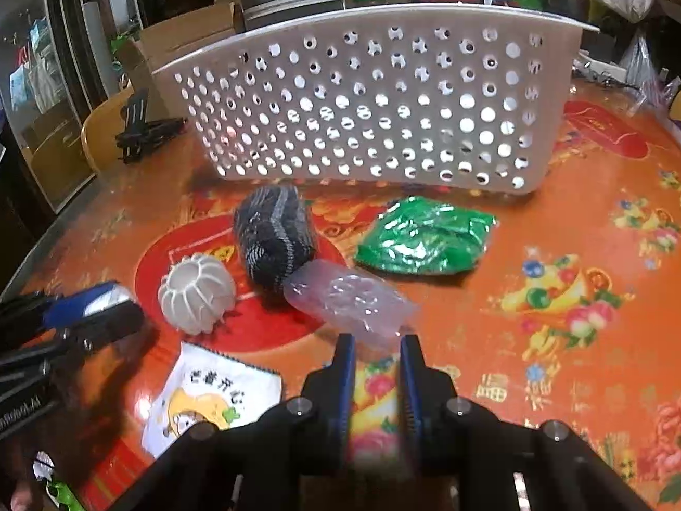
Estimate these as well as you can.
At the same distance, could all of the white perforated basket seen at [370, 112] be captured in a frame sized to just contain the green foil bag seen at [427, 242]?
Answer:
no
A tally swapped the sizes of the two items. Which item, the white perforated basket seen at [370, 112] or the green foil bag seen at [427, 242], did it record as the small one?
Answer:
the white perforated basket
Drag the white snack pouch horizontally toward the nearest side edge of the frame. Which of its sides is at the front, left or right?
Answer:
left
